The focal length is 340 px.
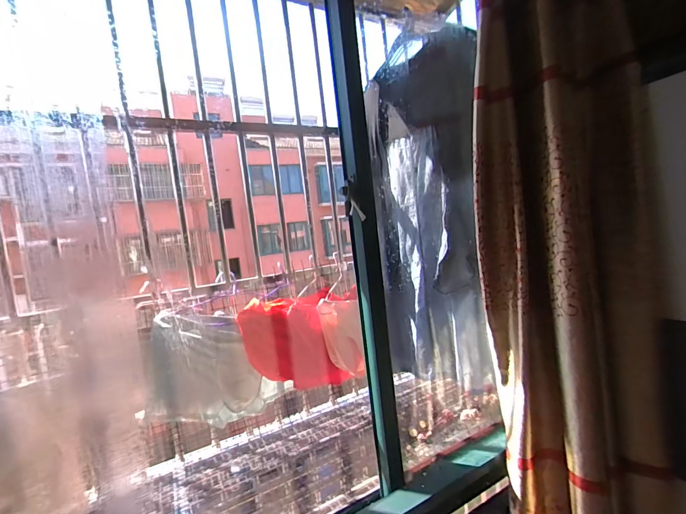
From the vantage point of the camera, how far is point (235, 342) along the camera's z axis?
0.939 m

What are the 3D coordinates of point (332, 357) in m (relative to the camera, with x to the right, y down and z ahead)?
(-0.035, 0.327, 1.093)

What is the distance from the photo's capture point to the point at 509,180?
643 millimetres

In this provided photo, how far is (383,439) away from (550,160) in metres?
0.619

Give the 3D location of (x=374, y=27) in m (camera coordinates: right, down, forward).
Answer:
(0.117, -0.863, 1.266)

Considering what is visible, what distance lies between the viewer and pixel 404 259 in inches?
43.70

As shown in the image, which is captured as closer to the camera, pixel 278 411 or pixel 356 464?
pixel 356 464

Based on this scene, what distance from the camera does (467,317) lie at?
36.30 inches

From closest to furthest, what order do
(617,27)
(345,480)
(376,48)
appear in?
1. (617,27)
2. (345,480)
3. (376,48)

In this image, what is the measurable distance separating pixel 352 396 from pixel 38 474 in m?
0.861

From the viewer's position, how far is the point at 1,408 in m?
0.766

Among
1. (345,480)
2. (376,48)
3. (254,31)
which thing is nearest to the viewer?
(345,480)

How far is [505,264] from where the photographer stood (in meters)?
0.697

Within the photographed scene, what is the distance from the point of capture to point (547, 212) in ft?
2.068

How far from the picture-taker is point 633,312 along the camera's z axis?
0.687 metres

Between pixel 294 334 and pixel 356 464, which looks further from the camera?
pixel 294 334

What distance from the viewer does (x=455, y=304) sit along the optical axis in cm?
92.8

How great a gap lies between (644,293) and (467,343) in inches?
16.40

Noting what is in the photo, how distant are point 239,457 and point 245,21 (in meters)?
1.298

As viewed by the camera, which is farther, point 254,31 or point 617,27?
point 254,31

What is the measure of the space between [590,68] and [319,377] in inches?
42.57

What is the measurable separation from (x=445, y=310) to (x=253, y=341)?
55.0 centimetres

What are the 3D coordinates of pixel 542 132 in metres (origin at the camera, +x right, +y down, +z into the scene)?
(0.369, -0.231, 0.623)
